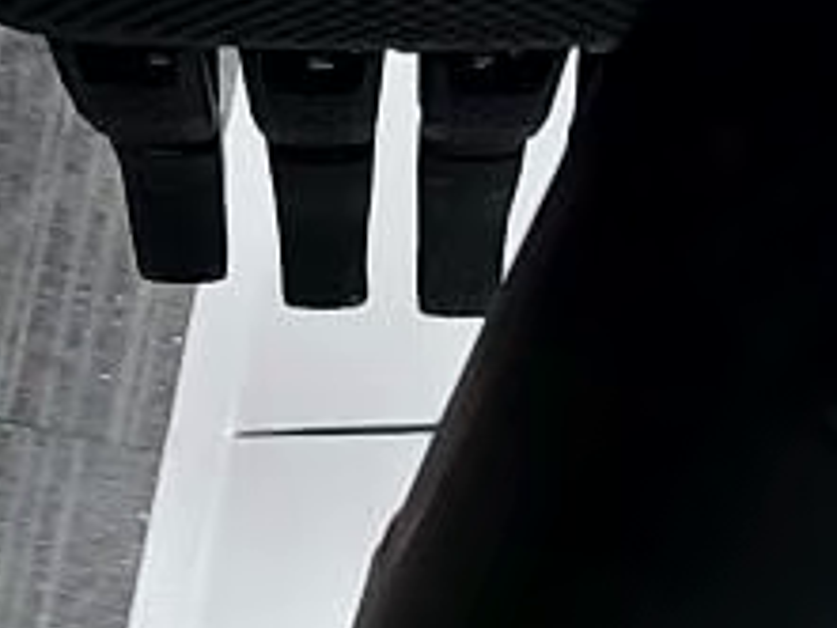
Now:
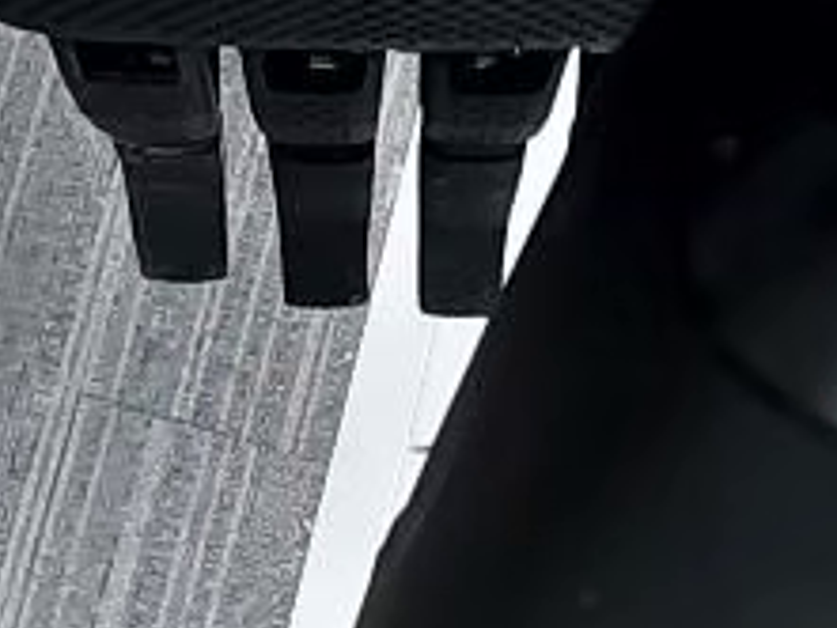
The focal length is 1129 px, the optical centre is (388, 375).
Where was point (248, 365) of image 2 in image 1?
[69, 356]
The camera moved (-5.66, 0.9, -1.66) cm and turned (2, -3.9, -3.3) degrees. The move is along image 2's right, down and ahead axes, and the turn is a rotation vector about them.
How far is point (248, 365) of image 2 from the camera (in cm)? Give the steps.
Match in image 1: (69, 356)
Lens distortion: small
With the camera's turn undone = (69, 356) rotated by (-2, 3.9, 3.3) degrees = (151, 380)
Parallax in x = 151 - 248 = -97 px
Pixels from centre = 151 - 388 = -237 px
Depth = (focal length × move right - pixels from centre × move ahead) / parallax = (1129 × (-5.66) - (-237) × (-1.66)) / (-97) = (-6390.14 - 393.42) / (-97) = -6783.56 / (-97) = 69.9 cm
